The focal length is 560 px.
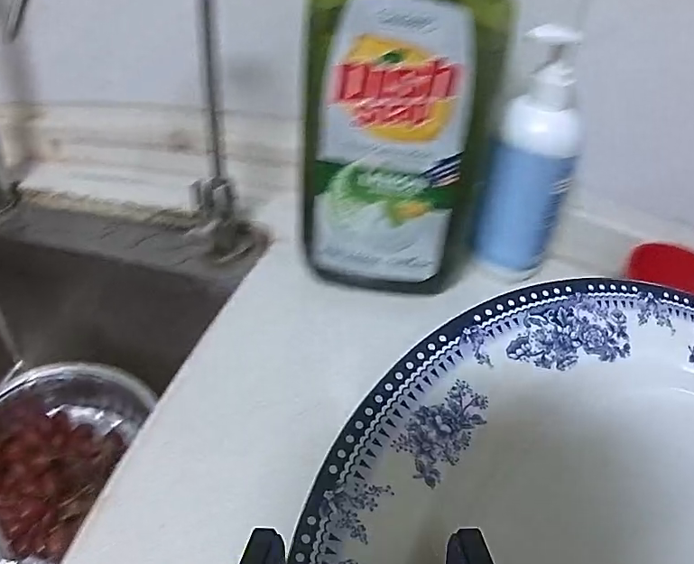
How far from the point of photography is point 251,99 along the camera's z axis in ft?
1.383

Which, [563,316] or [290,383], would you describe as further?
[290,383]

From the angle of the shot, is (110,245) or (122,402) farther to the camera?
(122,402)

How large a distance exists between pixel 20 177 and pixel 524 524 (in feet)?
1.778

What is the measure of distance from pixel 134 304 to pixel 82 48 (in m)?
0.242

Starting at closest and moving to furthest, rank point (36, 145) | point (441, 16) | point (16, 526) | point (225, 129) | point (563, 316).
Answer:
point (563, 316)
point (441, 16)
point (16, 526)
point (225, 129)
point (36, 145)

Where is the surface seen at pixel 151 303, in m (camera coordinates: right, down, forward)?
(-0.152, 0.012, 0.414)

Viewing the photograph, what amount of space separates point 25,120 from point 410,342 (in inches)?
17.88

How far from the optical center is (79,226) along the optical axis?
432 millimetres

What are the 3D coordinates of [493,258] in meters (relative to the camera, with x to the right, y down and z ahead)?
(0.097, -0.018, 0.365)

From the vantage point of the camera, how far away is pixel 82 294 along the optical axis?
1.435 feet

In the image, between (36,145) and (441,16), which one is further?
(36,145)

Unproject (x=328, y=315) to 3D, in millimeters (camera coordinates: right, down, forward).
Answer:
(-11, 20, 337)

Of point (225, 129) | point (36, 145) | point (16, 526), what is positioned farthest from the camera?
point (36, 145)

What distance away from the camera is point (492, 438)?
13.9cm

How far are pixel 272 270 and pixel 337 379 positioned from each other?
10.4 cm

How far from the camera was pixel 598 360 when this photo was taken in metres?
0.151

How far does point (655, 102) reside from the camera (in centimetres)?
32.3

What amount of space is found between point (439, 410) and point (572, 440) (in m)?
0.039

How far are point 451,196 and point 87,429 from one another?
1.101ft

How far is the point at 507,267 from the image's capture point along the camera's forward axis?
1.192 feet

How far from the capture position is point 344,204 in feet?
1.020

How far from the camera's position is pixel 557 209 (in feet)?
1.102
